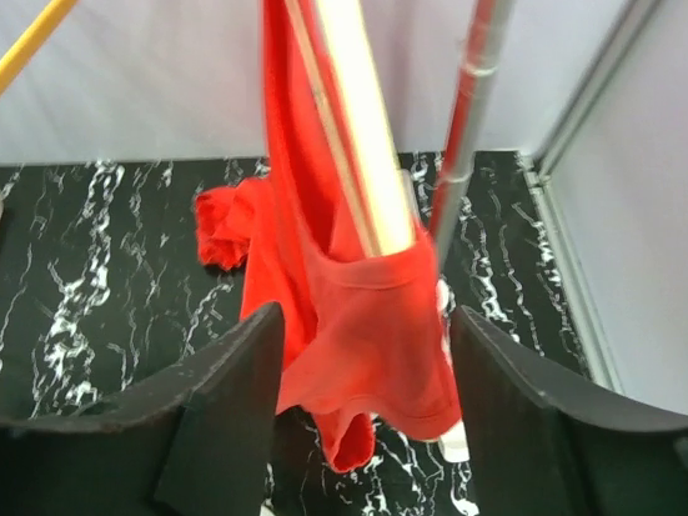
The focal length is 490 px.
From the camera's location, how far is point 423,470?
51.0 cm

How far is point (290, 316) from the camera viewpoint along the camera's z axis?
0.546m

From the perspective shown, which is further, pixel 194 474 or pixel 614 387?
pixel 614 387

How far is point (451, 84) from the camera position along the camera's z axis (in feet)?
2.001

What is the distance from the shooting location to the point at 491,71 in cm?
28.5

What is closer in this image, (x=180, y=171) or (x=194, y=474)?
(x=194, y=474)

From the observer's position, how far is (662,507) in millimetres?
46

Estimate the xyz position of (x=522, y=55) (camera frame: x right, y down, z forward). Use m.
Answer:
(0.217, -0.246, 0.579)

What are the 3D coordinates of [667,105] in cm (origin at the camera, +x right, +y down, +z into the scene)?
(34.0, -16.0, 49.1)

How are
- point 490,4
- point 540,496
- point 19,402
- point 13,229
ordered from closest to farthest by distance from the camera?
point 540,496 → point 490,4 → point 19,402 → point 13,229

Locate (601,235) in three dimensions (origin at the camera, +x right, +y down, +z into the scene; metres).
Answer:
(0.334, -0.029, 0.616)

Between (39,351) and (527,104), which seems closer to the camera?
(39,351)

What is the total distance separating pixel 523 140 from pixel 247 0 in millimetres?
438

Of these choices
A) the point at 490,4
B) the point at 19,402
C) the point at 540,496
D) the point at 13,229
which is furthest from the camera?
the point at 13,229

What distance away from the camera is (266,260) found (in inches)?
22.79

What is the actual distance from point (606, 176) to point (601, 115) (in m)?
0.079

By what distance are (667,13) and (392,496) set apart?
1.881 feet

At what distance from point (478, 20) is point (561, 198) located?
20.04 inches

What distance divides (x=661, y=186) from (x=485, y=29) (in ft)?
1.199

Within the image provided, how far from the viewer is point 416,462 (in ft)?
1.684

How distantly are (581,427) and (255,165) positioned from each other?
0.673 metres

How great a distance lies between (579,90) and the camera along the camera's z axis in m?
0.622

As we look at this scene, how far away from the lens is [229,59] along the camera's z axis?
0.555 metres
